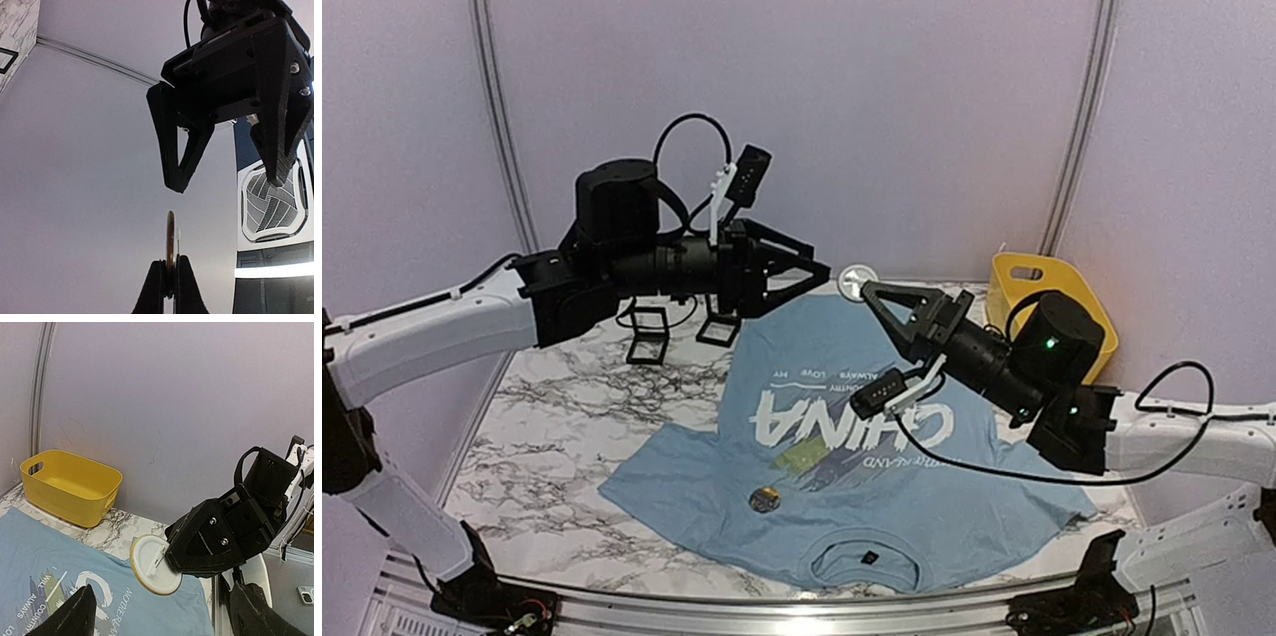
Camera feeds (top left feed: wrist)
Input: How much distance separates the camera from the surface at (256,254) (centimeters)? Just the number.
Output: 175.6
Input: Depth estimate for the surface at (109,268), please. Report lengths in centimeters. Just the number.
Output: 57.8
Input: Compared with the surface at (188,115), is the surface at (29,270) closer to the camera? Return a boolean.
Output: False
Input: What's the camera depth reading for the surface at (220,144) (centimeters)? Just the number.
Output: 98.6
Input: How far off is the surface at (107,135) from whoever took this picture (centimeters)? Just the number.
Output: 73.6
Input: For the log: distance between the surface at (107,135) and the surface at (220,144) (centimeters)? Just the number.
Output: 51.5
